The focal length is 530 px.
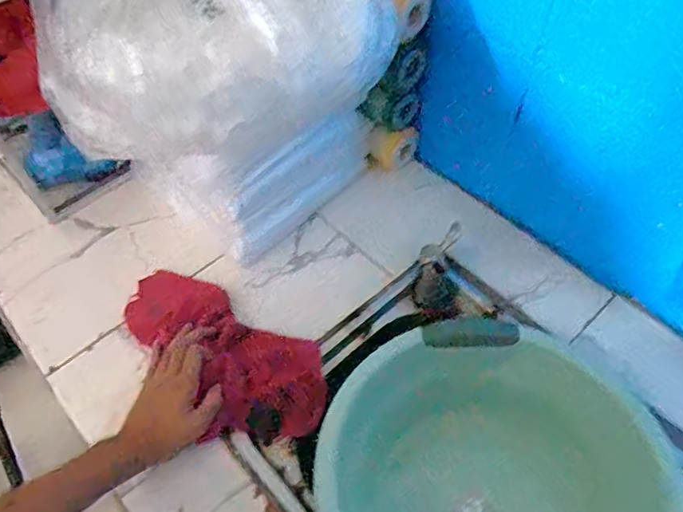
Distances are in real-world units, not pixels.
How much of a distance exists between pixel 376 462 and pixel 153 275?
0.374 m

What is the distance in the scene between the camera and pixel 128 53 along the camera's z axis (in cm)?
46.4

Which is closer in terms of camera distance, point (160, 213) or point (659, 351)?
point (659, 351)

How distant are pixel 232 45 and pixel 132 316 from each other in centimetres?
36.9

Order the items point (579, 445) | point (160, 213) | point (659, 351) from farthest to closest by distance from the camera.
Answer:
point (160, 213) > point (659, 351) > point (579, 445)

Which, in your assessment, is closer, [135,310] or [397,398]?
[397,398]

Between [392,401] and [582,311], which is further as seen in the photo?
[582,311]

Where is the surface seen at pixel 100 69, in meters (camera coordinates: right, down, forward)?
(-0.214, -0.165, 0.472)

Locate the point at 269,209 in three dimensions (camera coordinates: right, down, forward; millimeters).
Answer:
(-93, -60, 686)

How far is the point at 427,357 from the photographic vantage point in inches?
24.24

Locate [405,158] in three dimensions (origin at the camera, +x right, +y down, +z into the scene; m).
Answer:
(0.096, -0.145, 0.790)

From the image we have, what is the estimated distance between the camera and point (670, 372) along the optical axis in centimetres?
61.5

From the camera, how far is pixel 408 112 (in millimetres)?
738

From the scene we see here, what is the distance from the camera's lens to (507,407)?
59.3 cm

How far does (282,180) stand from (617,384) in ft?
1.521

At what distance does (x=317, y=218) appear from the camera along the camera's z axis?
730 mm

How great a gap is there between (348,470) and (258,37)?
0.437 meters

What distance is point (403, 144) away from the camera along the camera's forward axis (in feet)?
2.570

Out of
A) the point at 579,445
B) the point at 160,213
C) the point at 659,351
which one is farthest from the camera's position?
the point at 160,213

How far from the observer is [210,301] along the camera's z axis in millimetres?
659

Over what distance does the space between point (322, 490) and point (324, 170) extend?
0.391 meters

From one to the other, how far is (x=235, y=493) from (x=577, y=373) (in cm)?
40.1

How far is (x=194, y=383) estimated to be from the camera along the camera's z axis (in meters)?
0.570
